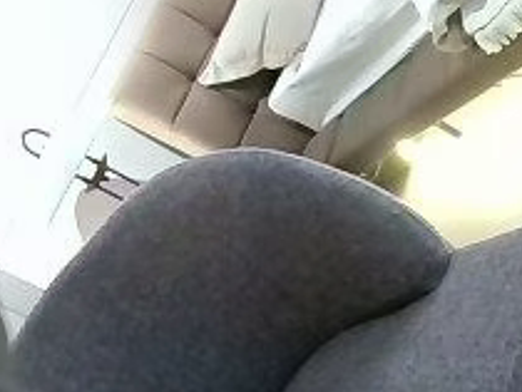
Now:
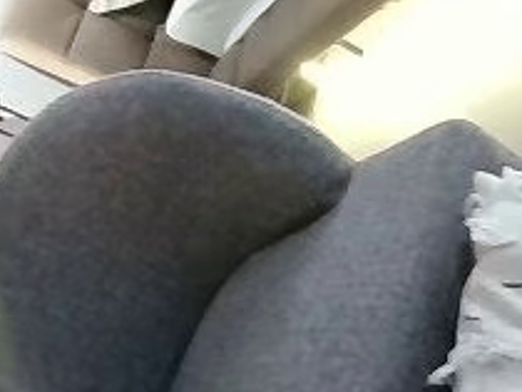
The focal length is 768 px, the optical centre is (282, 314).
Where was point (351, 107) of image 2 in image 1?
[444, 187]
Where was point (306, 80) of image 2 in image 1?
[401, 158]
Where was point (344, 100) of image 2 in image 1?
[437, 180]
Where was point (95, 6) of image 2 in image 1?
[204, 78]
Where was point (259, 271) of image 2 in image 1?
[347, 351]
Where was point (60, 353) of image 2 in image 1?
out of view
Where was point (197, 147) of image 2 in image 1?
[296, 226]
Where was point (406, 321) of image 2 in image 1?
out of view
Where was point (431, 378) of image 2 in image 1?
out of view
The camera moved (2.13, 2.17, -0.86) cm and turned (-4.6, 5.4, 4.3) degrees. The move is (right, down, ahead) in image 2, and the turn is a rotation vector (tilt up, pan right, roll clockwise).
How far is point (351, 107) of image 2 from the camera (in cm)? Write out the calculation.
In image 1: (444, 187)
Lens distortion: small
Without the rotation = (444, 187) rotated by (4.6, -5.4, -4.3) degrees = (360, 116)
Disparity in x = 360 - 351 = 9 px, too small to triangulate
Estimated depth ≈ 194.6 cm
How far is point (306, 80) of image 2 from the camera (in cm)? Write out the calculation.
In image 1: (401, 158)
Lens distortion: small
Without the rotation = (401, 158) rotated by (4.6, -5.4, -4.3) degrees = (315, 88)
Disparity in x = 315 - 306 = 9 px, too small to triangulate
Estimated depth ≈ 206.8 cm
